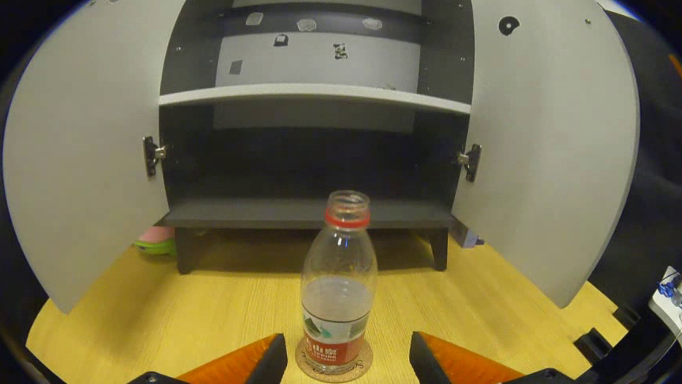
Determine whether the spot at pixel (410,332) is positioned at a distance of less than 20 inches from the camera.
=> yes
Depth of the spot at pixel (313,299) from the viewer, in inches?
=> ~6.8 inches
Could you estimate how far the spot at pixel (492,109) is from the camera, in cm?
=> ~28.0 centimetres
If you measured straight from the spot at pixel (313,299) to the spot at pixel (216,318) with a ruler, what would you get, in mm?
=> ~215 millimetres
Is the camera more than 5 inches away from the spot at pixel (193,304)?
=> yes
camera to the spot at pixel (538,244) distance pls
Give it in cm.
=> ~20.0 centimetres
